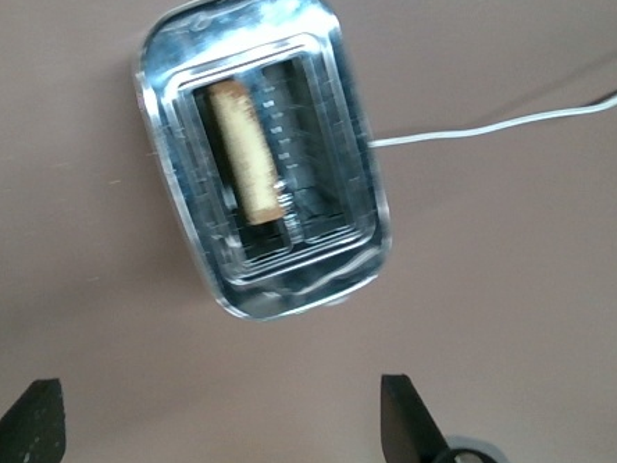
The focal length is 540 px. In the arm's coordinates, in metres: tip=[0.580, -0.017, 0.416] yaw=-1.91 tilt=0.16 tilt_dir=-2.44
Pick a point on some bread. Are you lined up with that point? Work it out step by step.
Bread: at (243, 152)
Where the gripper would land: (194, 206)
Gap right in the picture ~ 0.035 m
Gap up in the picture ~ 0.042 m
Picture right, in the arm's axes = (cos(yaw), sin(yaw)) = (cos(-1.91), sin(-1.91)) = (-0.333, -0.943)
Picture up, in the arm's axes = (-sin(yaw), cos(yaw)) = (0.943, -0.333)
Move = gap right * picture right + gap up * picture up = 0.035 * (-0.333, -0.943) + 0.042 * (0.943, -0.333) = (0.028, -0.047) m
New position = tip + move = (0.580, -0.017) + (0.028, -0.047) = (0.608, -0.064) m
Length of the move = sqrt(0.028**2 + (-0.047)**2) = 0.055 m
Lined up (within 0.02 m)? 0.055 >= 0.02, so no
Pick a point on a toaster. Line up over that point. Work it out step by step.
Toaster: at (261, 278)
Where the gripper would land: (194, 206)
Gap right in the picture ~ 0.050 m
Gap up in the picture ~ -0.060 m
Picture right, in the arm's axes = (cos(yaw), sin(yaw)) = (cos(-1.91), sin(-1.91)) = (-0.333, -0.943)
Picture up, in the arm's axes = (-sin(yaw), cos(yaw)) = (0.943, -0.333)
Move = gap right * picture right + gap up * picture up = 0.050 * (-0.333, -0.943) + (-0.060) * (0.943, -0.333) = (-0.073, -0.027) m
New position = tip + move = (0.580, -0.017) + (-0.073, -0.027) = (0.507, -0.044) m
Length of the move = sqrt((-0.073)**2 + (-0.027)**2) = 0.078 m
Already lined up (within 0.02 m)? 0.078 >= 0.02, so no
